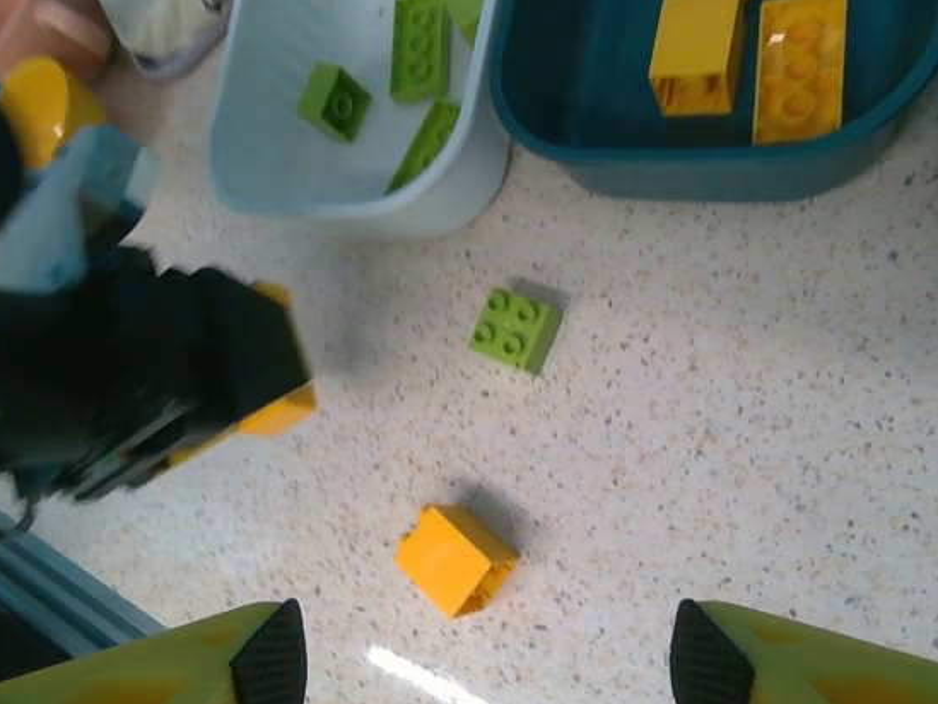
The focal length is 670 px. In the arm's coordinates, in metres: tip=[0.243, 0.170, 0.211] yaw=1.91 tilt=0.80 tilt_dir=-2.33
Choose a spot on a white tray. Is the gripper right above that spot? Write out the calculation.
White tray: pixel (298, 19)
Spot straight below the gripper: (697, 574)
Offset right in the image ≈ -0.196 m
Offset up in the image ≈ 0.312 m
Image right, in the arm's axes = (cos(yaw), sin(yaw)) = (cos(1.91), sin(1.91)) = (-0.333, 0.943)
Image up, in the arm's axes = (-sin(yaw), cos(yaw)) = (-0.943, -0.333)
Move = offset right × image right + offset up × image up = -0.196 × (-0.333, 0.943) + 0.312 × (-0.943, -0.333) = (-0.229, -0.289) m
Target = tip + move = (0.243, 0.170) + (-0.229, -0.289) = (0.014, -0.119) m
Length of the move = √((-0.229)² + (-0.289)²) = 0.369 m
Lined up (within 0.02 m)? 0.369 ≥ 0.02, so no
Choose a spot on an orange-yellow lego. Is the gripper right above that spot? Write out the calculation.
Orange-yellow lego: pixel (803, 28)
Spot straight below the gripper: (697, 574)
Offset right in the image ≈ 0.062 m
Offset up in the image ≈ 0.214 m
Image right, in the arm's axes = (cos(yaw), sin(yaw)) = (cos(1.91), sin(1.91)) = (-0.333, 0.943)
Image up, in the arm's axes = (-sin(yaw), cos(yaw)) = (-0.943, -0.333)
Move = offset right × image right + offset up × image up = 0.062 × (-0.333, 0.943) + 0.214 × (-0.943, -0.333) = (-0.222, -0.013) m
Target = tip + move = (0.243, 0.170) + (-0.222, -0.013) = (0.021, 0.157) m
Length of the move = √((-0.222)² + (-0.013)²) = 0.222 m
Lined up (within 0.02 m)? 0.222 ≥ 0.02, so no
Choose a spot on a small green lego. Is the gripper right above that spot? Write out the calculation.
Small green lego: pixel (518, 327)
Spot straight below the gripper: (697, 574)
Offset right in the image ≈ -0.068 m
Offset up in the image ≈ 0.109 m
Image right, in the arm's axes = (cos(yaw), sin(yaw)) = (cos(1.91), sin(1.91)) = (-0.333, 0.943)
Image up, in the arm's axes = (-sin(yaw), cos(yaw)) = (-0.943, -0.333)
Move = offset right × image right + offset up × image up = -0.068 × (-0.333, 0.943) + 0.109 × (-0.943, -0.333) = (-0.080, -0.100) m
Target = tip + move = (0.243, 0.170) + (-0.080, -0.100) = (0.163, 0.070) m
Length of the move = √((-0.080)² + (-0.100)²) = 0.128 m
Lined up (within 0.02 m)? 0.128 ≥ 0.02, so no
